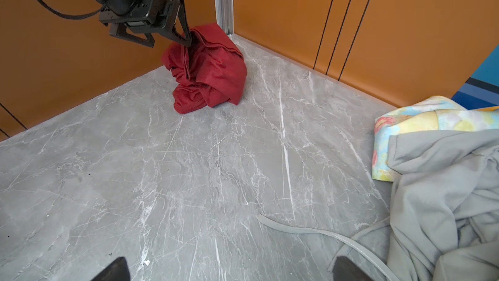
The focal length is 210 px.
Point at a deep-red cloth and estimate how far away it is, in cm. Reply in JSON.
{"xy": [207, 66], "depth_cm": 39.5}
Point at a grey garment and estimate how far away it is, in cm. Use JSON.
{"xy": [462, 206], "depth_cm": 23.7}
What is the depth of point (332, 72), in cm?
53.0
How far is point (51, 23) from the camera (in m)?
0.433
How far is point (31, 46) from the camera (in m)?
0.430
